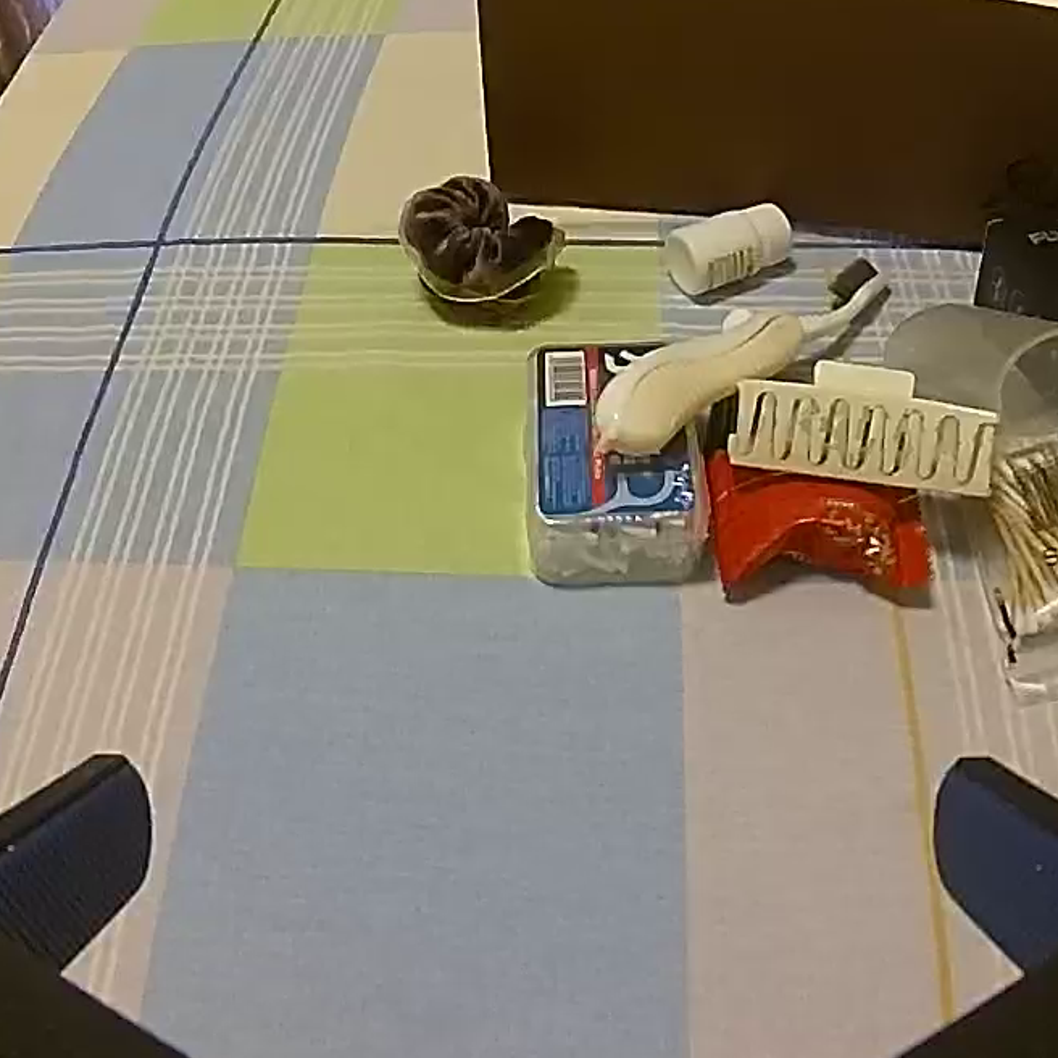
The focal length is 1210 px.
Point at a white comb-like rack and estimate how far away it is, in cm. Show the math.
Location: (862, 431)
Edges: (735, 405), (999, 445)
Size in pixels = √((999 - 735)² + (445 - 405)²) = 267 px
Physical size ≈ 8.5 cm
Depth = focal length · physical size / size in pixels = 1210 · 8.5 / 267 = 38.5 cm
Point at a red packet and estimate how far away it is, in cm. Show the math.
Location: (821, 536)
Edges: (709, 525), (924, 527)
Size in pixels = √((924 - 709)² + (527 - 525)²) = 215 px
Physical size ≈ 7.1 cm
Depth = focal length · physical size / size in pixels = 1210 · 7.1 / 215 = 40.0 cm
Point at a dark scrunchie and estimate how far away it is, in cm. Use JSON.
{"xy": [474, 237], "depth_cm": 45.4}
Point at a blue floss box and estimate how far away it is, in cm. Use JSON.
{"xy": [612, 479], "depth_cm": 37.6}
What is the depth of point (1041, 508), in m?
0.372
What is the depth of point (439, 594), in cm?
38.7
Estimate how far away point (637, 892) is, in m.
0.319
